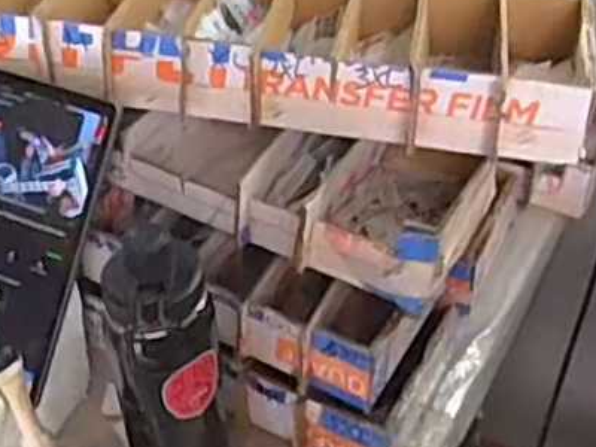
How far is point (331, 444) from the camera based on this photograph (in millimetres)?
804

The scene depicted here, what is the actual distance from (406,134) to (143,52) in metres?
0.238

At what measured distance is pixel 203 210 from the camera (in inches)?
31.06

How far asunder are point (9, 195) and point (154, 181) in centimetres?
12.0

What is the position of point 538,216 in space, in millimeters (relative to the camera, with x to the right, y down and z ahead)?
(291, -9, 1038)

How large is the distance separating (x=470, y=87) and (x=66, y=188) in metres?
0.345

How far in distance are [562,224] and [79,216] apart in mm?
590

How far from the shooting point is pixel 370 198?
0.786 m

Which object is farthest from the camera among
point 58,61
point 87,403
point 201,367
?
point 87,403

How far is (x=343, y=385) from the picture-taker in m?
0.744

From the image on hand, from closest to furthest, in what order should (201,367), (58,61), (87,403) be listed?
(201,367)
(58,61)
(87,403)

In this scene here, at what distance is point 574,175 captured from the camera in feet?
3.297

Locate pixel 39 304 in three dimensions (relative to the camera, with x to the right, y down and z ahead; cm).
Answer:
(-21.1, 6.3, 75.0)

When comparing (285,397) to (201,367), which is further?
(285,397)

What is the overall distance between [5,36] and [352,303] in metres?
0.388

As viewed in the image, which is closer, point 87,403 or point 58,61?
point 58,61

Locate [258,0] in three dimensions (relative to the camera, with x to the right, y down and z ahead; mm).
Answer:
(-40, -225, 862)

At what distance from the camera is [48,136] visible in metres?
0.744

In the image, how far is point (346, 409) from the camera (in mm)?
760

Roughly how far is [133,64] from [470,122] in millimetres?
300

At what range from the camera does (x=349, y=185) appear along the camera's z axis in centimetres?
79.5

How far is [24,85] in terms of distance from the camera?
0.762 metres
